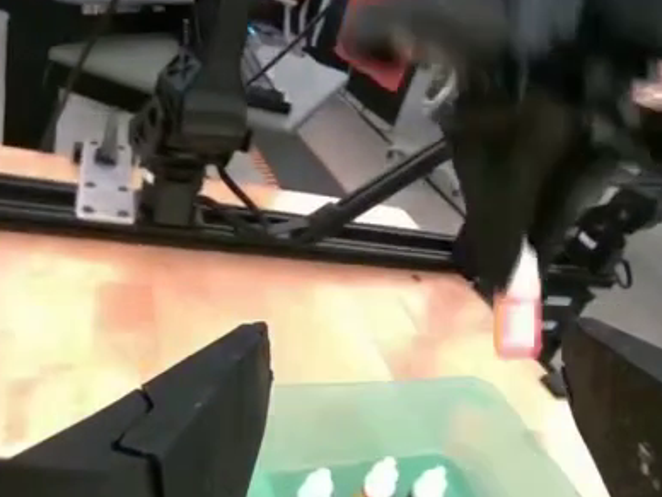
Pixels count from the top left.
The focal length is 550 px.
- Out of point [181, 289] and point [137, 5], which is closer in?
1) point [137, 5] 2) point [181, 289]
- 2)
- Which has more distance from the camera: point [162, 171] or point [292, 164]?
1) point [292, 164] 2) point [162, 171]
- 1)
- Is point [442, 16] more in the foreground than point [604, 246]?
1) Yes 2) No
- 1)
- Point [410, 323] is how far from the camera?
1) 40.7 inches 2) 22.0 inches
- 2)
